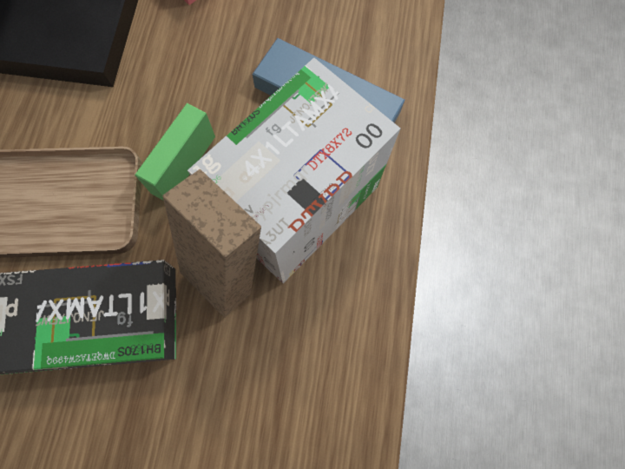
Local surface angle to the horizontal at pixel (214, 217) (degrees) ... 13
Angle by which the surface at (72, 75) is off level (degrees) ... 90
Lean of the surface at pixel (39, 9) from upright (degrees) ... 90
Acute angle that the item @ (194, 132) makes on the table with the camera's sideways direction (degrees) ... 61
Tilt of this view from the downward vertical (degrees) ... 16
